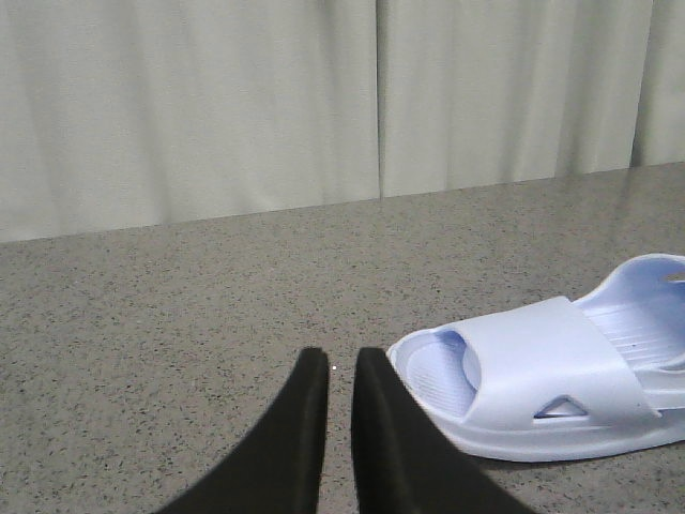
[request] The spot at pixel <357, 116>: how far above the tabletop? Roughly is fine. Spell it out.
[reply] One hundred two millimetres.
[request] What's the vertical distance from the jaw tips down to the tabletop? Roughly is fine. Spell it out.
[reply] One hundred fifty-eight millimetres.
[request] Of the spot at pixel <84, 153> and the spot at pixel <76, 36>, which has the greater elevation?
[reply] The spot at pixel <76, 36>.
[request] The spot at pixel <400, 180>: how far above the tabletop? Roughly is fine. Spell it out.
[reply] Eighteen millimetres.
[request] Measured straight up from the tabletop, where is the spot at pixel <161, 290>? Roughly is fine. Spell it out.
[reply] Zero millimetres.
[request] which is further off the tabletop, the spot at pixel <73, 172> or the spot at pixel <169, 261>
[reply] The spot at pixel <73, 172>.
